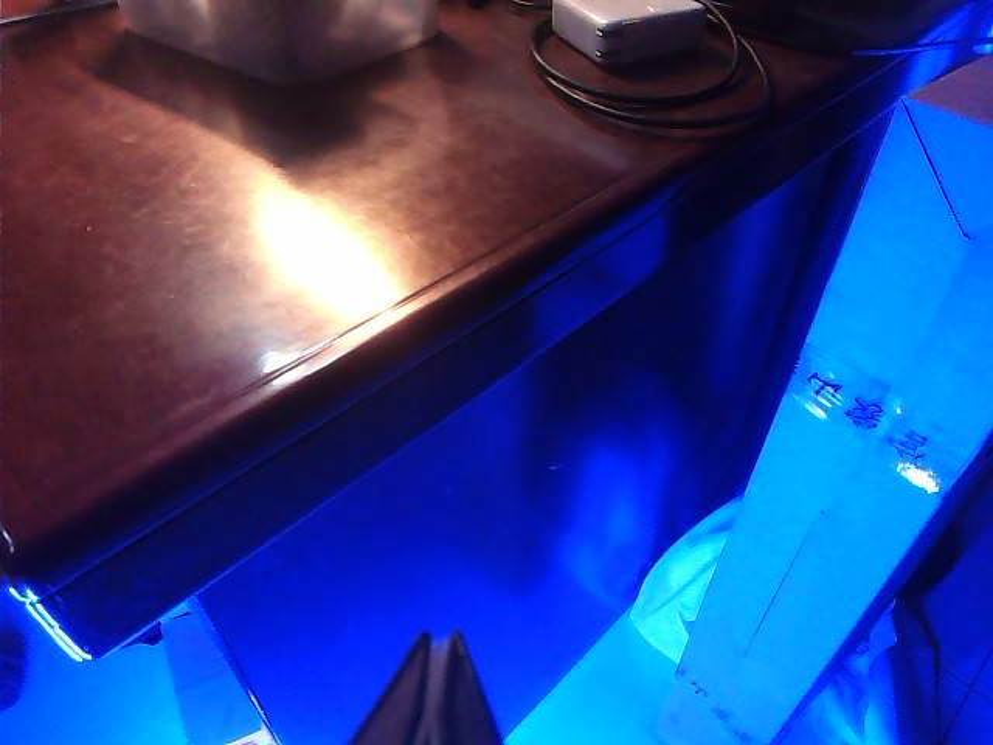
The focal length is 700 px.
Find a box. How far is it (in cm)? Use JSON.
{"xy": [280, 31], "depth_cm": 42.4}
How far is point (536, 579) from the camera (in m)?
0.681
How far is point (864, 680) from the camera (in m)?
0.845
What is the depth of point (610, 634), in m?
0.978
